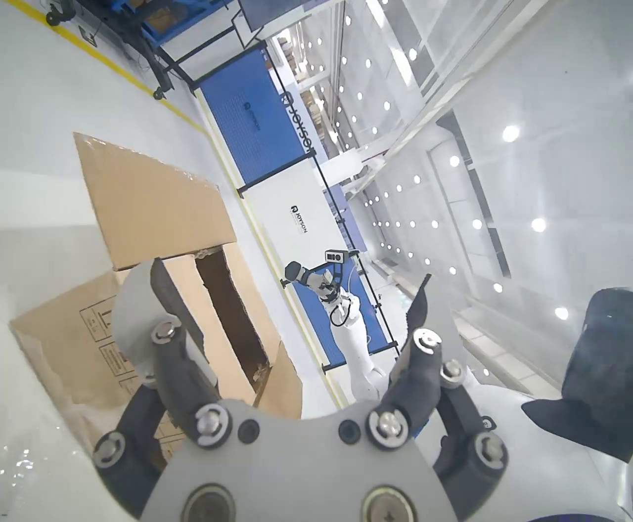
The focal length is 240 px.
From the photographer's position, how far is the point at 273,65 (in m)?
2.917

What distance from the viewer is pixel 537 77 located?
3.030 m

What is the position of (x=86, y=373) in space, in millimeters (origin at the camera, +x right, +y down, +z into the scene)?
(-214, 107, 220)

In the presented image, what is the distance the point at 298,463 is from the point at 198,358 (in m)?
0.046

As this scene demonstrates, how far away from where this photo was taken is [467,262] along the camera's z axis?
5630mm

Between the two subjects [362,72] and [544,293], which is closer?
[544,293]

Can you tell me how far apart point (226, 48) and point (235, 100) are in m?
0.545

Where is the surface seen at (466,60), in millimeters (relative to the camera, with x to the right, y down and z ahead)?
(2606, -3256, 3466)

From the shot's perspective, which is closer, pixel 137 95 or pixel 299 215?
pixel 137 95

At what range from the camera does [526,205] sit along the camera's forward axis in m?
3.872

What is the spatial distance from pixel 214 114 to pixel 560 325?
669.2 centimetres

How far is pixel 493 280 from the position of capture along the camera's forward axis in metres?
5.116

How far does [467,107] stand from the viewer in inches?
165.91

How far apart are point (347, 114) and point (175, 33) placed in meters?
5.711

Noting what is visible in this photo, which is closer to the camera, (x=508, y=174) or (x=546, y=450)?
(x=546, y=450)

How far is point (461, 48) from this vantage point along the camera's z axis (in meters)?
3.456

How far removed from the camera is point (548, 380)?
408.6 cm

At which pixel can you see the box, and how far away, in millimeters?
(149, 232), 246 millimeters
